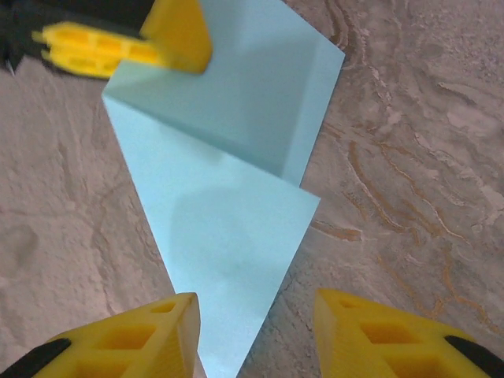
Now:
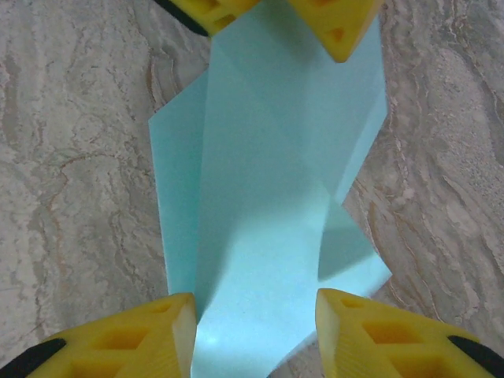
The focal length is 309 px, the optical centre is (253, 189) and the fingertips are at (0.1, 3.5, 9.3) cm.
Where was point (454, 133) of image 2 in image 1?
[450, 30]
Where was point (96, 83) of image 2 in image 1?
[109, 137]
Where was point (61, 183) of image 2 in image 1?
[102, 213]
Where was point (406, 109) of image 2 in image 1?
[381, 32]
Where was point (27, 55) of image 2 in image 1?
[68, 138]
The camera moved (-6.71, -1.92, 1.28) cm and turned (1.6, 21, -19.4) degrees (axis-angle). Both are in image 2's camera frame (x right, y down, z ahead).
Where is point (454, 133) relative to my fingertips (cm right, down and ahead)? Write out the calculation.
In image 1: (450, 30)
Lens distortion: small
Without the rotation = (450, 30) rotated by (-1.6, -21, 19.4) degrees = (348, 109)
Shift in x = 348 - 454 = -106 px
Pixels from centre = 348 - 253 = 95 px
Depth = (focal length * move right - pixels from centre * move ahead) / shift = (309 * (-6.71) - 95 * 1.28) / (-106) = (-2073.39 - 121.6) / (-106) = -2194.99 / (-106) = 20.7 cm
Right of the camera: about 13.7 cm
Down from the camera: about -3.8 cm
Offset = (right, down, depth) - fingertips = (13.7, -3.8, 20.7) - (0.1, 3.5, 9.3) = (13.6, -7.3, 11.4) cm
Between the fingers? no
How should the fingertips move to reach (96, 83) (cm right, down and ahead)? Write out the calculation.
In image 1: (109, 137)
Lens distortion: small
Without the rotation = (109, 137) rotated by (-1.6, -21, 19.4) degrees = (-26, 53)
Shift in x = -26 - 96 = -122 px
Pixels from centre = -26 - 253 = -279 px
Depth = (focal length * move right - pixels from centre * move ahead) / shift = (309 * (-6.71) - (-279) * 1.28) / (-122) = (-2073.39 - (-357.12)) / (-122) = -1716.27 / (-122) = 14.1 cm
Right of the camera = (x - centre x) * depth / focal length = (96 - 253) * 14.1 / 309 = -7.2 cm
Down from the camera = (y - centre y) * depth / focal length = (83 - 189) * 14.1 / 309 = -4.8 cm
Offset = (right, down, depth) - fingertips = (-7.2, -4.8, 14.1) - (0.1, 3.5, 9.3) = (-7.3, -8.3, 4.8) cm
Between the fingers? no
